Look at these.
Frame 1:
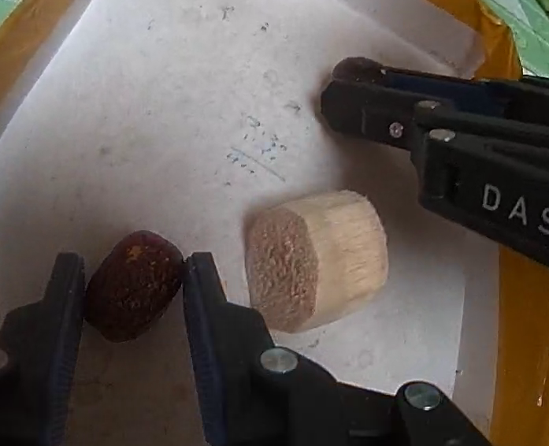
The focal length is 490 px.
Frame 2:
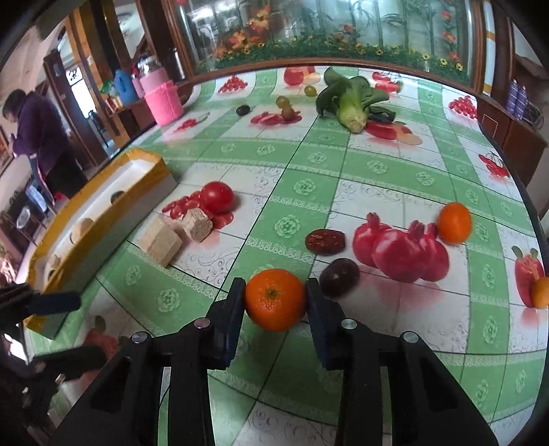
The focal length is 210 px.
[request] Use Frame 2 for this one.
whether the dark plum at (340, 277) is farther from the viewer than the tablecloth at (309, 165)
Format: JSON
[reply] {"value": false}
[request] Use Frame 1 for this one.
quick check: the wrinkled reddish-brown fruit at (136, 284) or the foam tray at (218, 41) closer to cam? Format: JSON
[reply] {"value": "wrinkled reddish-brown fruit"}
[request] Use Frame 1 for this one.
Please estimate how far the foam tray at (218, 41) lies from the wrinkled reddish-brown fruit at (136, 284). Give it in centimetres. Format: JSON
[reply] {"value_cm": 10.3}
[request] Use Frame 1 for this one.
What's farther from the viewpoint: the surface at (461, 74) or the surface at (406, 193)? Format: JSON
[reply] {"value": "surface at (461, 74)"}
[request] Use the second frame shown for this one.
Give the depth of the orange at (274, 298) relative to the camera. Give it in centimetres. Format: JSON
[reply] {"value_cm": 9.9}
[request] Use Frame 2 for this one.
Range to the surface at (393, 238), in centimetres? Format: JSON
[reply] {"value_cm": 14.9}
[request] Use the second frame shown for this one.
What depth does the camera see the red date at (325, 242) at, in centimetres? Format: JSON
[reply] {"value_cm": 14.3}
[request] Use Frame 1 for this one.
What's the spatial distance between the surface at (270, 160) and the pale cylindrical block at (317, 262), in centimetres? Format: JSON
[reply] {"value_cm": 5.2}
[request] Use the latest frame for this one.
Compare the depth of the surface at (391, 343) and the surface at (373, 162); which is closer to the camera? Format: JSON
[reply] {"value": "surface at (391, 343)"}
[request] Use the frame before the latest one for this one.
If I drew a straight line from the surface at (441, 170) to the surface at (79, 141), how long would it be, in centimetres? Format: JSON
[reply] {"value_cm": 10.2}
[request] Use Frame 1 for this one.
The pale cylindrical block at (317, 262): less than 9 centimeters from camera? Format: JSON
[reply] {"value": false}
